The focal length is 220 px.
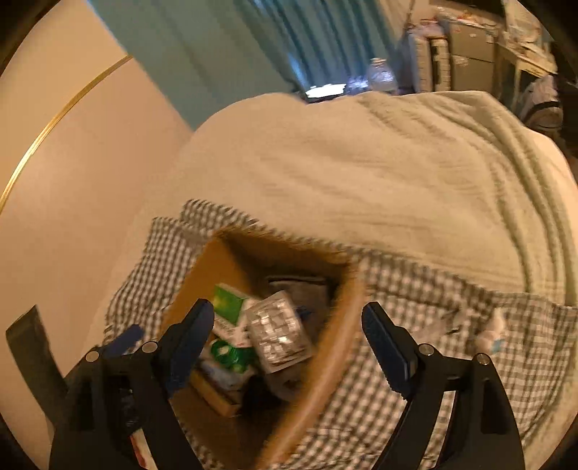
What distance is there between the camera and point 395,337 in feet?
0.26

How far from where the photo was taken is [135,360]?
0.201ft

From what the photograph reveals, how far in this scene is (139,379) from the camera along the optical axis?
53 millimetres

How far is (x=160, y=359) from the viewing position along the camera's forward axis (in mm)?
68

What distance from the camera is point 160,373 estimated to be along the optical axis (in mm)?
63

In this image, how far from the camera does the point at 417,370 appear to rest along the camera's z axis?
0.06 meters

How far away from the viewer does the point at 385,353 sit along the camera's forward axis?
8.2 centimetres
